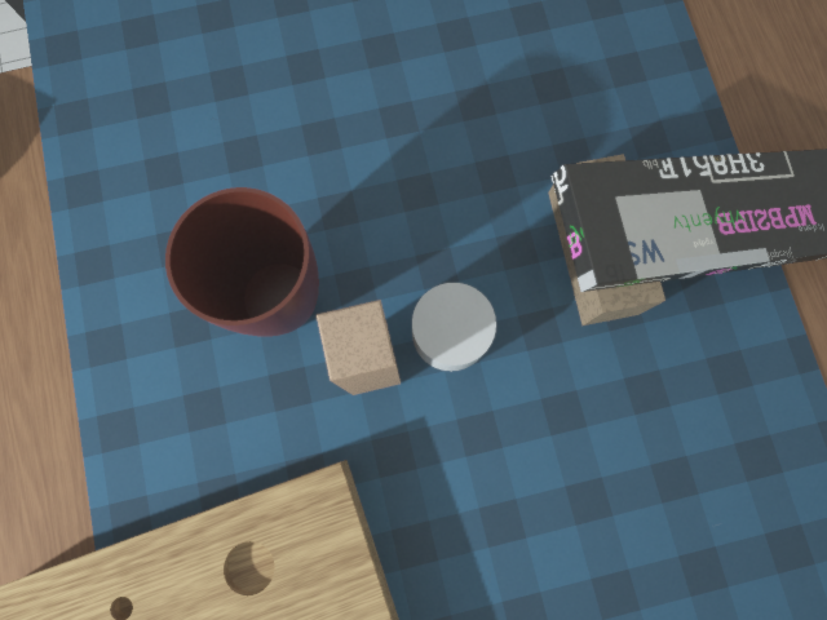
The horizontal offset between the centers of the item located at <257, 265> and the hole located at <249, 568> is 5 inches.
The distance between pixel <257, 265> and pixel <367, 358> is 5 inches.
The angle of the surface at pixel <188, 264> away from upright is 3°.
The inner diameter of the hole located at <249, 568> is 1 inch.
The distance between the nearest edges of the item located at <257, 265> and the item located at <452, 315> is 2 inches.
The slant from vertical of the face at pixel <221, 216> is 3°.
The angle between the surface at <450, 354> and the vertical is 90°.
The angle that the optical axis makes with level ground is 79°.
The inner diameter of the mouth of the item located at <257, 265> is 2 inches.
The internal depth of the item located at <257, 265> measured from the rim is 3 inches.
